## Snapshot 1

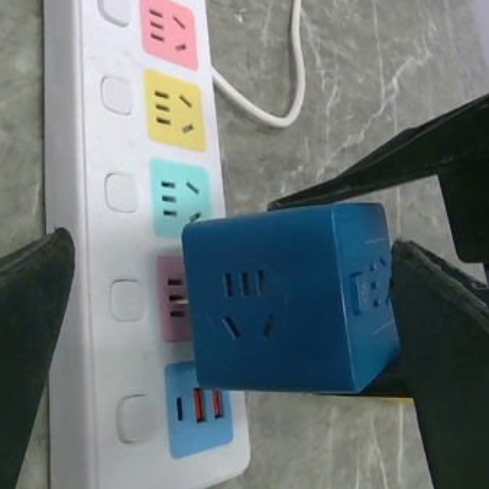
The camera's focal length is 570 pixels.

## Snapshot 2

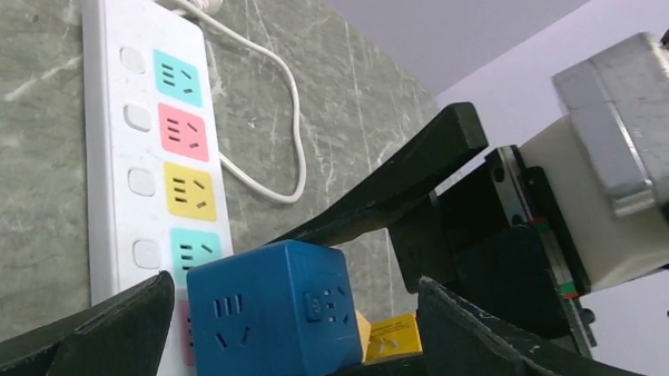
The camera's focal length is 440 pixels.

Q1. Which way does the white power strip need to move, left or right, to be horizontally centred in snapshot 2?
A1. right

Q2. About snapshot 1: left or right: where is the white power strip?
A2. left

